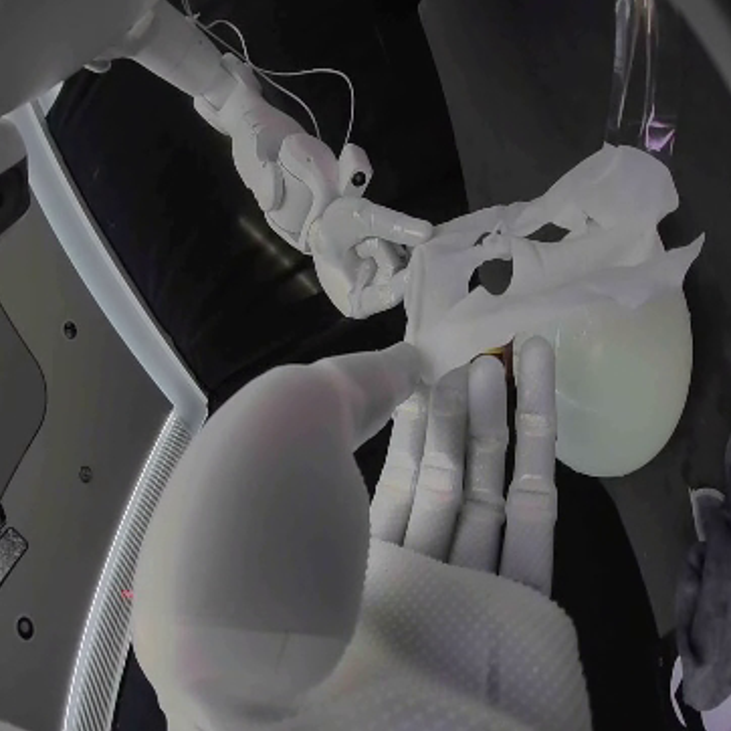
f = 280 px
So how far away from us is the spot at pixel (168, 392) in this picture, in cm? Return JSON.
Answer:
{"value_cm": 126.9}
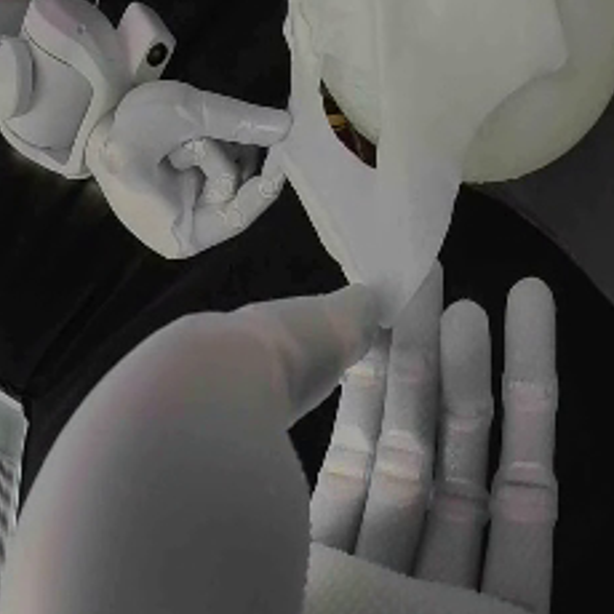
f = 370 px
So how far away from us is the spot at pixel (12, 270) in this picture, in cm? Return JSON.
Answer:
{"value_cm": 105.1}
